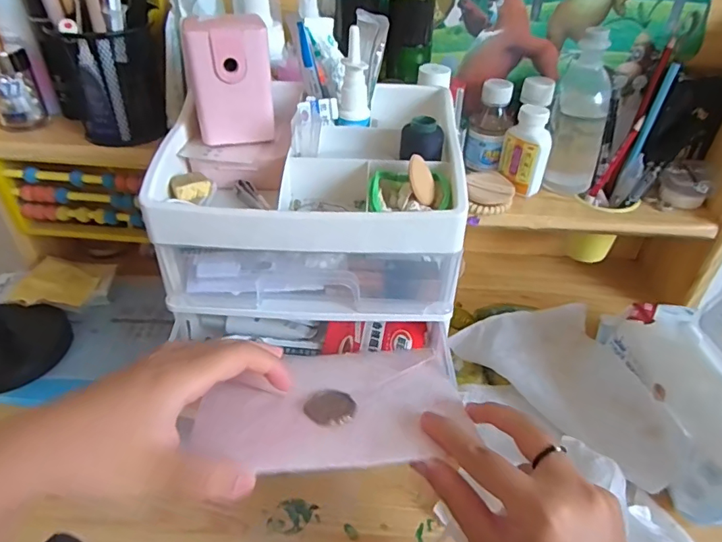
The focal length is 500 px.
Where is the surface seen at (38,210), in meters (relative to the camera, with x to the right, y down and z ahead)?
(-0.343, -0.064, 0.528)

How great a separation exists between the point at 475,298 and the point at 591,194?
0.545 ft

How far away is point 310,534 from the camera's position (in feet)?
1.209

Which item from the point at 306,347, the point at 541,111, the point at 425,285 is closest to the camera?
the point at 425,285

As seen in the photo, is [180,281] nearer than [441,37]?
Yes

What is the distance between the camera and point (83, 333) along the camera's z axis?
50.4 centimetres

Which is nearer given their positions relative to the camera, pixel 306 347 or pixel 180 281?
pixel 180 281

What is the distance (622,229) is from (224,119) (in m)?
0.378

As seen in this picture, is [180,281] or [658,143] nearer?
[180,281]

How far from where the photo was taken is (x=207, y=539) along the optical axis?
1.199 feet

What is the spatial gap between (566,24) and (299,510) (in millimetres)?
497

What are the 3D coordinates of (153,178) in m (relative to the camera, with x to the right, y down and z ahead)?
(-0.139, -0.062, 0.334)

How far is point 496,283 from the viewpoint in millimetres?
600

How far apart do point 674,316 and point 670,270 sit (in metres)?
0.174

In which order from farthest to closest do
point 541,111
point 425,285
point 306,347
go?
point 541,111
point 306,347
point 425,285

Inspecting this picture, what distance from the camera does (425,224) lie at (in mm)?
321

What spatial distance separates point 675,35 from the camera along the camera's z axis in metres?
0.476

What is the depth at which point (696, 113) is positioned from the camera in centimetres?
48.1

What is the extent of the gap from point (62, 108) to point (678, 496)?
0.661 metres

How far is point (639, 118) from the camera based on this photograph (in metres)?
0.493

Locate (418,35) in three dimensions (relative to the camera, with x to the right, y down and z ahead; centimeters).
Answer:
(5.3, -21.6, 45.6)

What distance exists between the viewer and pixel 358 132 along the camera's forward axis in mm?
384

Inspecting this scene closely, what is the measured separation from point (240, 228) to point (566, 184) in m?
0.364
